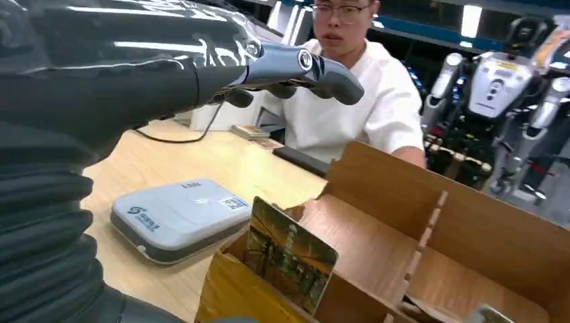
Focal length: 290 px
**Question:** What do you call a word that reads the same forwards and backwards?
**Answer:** A palindrome

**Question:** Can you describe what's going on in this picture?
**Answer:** A dark robotic hand reaches over a wooden table with a pale rounded device and an open cardboard box holding a picture card, while a person in glasses and a white shirt sits across from it and a humanoid robot stands in the background.

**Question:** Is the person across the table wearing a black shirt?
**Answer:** No, the shirt is white.

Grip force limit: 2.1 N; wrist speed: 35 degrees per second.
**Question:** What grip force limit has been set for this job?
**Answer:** 2.1 N

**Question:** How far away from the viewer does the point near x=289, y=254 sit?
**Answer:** 15.7 centimetres

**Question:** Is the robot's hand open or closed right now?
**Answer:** The hand looks open, with its fingers stretched out.

